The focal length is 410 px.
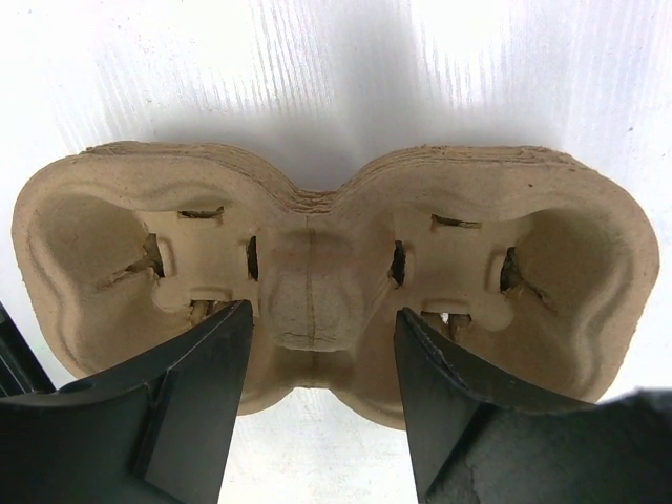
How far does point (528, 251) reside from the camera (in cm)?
15.9

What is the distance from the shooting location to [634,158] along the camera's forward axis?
17.4 centimetres

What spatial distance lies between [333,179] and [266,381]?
9.2 cm

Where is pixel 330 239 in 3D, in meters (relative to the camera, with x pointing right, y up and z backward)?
(-0.001, 0.005, -0.135)

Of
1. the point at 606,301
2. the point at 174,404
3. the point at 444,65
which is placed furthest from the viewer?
the point at 444,65

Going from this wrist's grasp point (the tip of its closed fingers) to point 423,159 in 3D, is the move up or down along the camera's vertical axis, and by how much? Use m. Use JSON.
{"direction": "up", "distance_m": 0.047}

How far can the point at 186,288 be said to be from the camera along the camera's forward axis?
18.8 cm

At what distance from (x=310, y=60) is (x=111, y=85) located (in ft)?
0.293

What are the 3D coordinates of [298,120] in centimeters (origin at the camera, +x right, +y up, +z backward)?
(-1.5, 5.9, -17.8)

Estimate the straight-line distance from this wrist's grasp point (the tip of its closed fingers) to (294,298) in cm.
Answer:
1.2

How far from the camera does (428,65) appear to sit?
0.162m

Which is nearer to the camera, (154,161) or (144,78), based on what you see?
(154,161)

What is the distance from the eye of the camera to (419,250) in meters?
0.170

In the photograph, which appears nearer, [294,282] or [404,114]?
[294,282]

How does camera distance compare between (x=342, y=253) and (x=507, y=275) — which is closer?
(x=342, y=253)

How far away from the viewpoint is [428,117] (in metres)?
0.171

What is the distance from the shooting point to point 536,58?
0.517ft

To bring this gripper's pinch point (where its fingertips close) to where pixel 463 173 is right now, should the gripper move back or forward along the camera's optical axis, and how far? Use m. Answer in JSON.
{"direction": "back", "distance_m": 0.029}

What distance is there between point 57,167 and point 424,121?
0.443 feet

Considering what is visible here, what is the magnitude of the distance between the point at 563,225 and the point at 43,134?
22.8cm

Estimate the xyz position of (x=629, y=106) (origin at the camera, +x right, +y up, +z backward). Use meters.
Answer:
(0.120, 0.061, -0.165)

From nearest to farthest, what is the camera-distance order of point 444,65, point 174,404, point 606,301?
point 174,404
point 606,301
point 444,65

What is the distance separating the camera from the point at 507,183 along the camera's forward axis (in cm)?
11.8

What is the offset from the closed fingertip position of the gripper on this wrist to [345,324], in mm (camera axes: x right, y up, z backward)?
(9, -6, 7)

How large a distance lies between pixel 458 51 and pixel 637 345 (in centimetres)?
18.1

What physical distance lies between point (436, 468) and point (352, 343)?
0.070m

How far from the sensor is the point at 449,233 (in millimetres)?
167
